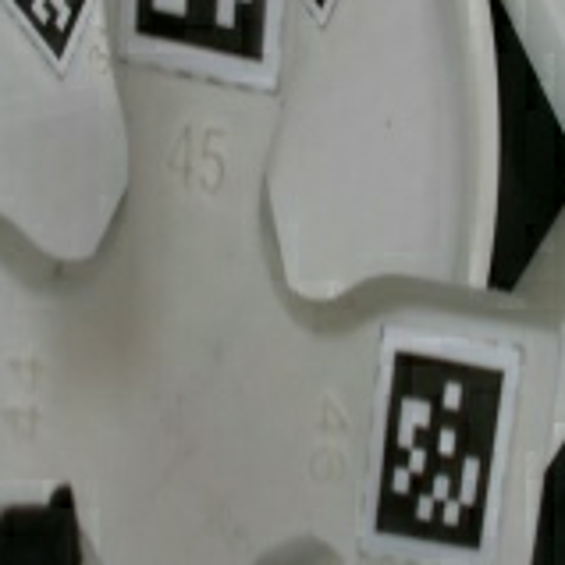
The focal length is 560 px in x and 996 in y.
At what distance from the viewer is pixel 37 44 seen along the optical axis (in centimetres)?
18.4

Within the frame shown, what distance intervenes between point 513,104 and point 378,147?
0.052m

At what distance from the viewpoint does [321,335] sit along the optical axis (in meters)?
0.093

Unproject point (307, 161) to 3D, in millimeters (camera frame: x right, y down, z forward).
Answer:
(9, -24, 200)

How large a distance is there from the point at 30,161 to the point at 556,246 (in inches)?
7.44

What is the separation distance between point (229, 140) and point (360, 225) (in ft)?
0.407

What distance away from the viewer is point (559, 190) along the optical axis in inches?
8.44

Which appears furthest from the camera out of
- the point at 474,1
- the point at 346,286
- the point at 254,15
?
the point at 346,286

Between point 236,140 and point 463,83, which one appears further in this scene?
point 463,83

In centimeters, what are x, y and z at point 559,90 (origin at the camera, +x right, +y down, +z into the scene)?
(9.6, -3.7, 19.5)

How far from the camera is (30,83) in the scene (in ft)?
0.609

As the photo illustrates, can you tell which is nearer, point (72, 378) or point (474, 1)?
point (72, 378)

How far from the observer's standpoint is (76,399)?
9.1 cm

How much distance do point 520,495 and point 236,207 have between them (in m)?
0.059

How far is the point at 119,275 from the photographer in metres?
0.089

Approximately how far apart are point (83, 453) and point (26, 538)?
21 millimetres

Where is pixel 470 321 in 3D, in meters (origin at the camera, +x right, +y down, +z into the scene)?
(0.032, 0.004, 0.095)

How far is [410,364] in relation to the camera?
3.75 inches

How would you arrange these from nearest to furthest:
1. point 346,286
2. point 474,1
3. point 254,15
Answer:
point 254,15 < point 474,1 < point 346,286

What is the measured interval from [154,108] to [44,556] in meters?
0.039

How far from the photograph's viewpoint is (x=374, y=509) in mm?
99

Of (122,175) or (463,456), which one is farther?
(122,175)

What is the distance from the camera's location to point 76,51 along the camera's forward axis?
0.186 metres
